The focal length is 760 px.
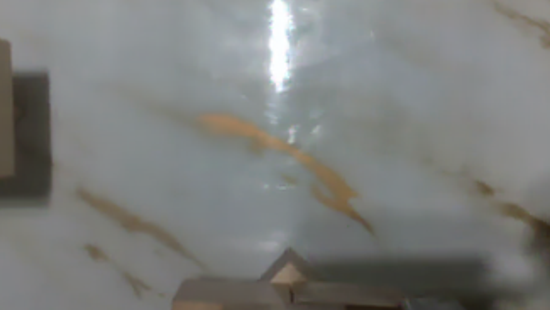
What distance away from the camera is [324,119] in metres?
0.403

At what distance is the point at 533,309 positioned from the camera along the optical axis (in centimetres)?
40.2

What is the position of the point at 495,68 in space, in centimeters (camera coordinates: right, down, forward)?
(11.6, -4.6, 40.1)

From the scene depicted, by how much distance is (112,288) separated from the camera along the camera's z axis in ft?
1.334

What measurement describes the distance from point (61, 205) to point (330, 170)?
0.468ft

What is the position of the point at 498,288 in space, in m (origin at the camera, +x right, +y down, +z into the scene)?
(0.118, 0.071, 0.403)

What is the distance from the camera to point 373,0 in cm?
40.1

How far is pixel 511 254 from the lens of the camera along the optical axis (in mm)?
402

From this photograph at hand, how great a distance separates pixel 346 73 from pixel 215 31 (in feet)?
0.237

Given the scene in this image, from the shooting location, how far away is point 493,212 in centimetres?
40.2

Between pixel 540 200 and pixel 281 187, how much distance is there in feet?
0.450

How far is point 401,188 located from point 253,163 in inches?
3.15

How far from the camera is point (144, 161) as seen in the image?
1.330 feet

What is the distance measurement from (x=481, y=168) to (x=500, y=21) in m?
0.078

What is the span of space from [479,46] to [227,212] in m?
0.160

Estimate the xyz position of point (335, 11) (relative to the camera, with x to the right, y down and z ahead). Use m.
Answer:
(0.032, -0.076, 0.402)

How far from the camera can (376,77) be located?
0.402m

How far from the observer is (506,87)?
1.314 feet
